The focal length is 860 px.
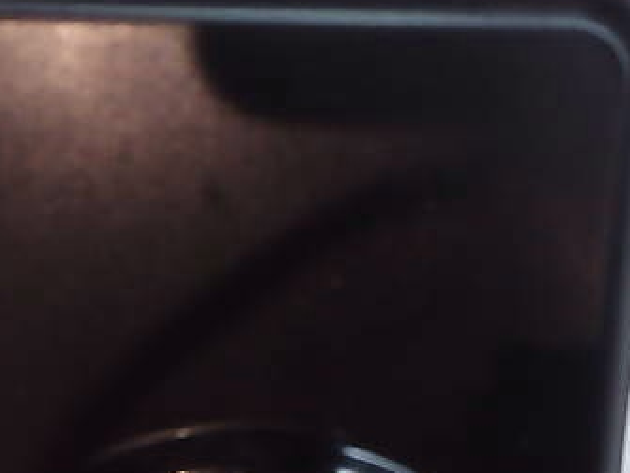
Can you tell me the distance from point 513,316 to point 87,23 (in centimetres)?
4.3

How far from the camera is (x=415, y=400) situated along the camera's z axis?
0.08 metres

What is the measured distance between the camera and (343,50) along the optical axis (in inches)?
2.72

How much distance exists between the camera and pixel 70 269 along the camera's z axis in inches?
3.01

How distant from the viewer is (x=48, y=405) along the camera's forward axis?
0.08 metres

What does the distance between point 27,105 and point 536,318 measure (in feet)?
0.15

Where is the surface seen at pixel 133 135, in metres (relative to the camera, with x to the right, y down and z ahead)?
(-0.015, -0.008, 0.073)

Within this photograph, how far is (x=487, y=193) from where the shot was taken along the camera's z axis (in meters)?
0.07

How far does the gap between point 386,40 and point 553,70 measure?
0.01 metres

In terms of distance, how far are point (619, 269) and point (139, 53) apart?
4.4cm

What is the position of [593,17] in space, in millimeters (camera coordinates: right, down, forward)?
(22, -17, 67)

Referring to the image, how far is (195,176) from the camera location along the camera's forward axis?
0.239 ft

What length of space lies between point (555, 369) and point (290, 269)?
0.98 inches

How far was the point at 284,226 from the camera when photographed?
73mm

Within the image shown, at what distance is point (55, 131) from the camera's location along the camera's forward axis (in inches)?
2.88

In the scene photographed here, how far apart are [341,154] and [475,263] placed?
0.01m

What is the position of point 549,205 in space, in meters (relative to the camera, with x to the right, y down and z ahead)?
(0.020, -0.003, 0.071)

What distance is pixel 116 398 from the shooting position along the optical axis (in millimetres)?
79
